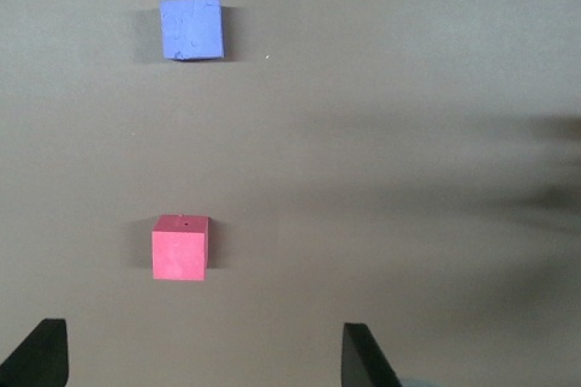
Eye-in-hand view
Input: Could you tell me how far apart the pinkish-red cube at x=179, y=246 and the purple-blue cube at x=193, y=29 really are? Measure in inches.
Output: Best guess: 9.4 in.
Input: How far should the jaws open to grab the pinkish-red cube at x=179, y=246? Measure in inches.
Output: 2.6 in, roughly.
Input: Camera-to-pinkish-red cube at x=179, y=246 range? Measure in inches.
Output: It's roughly 20.9 in from the lens.
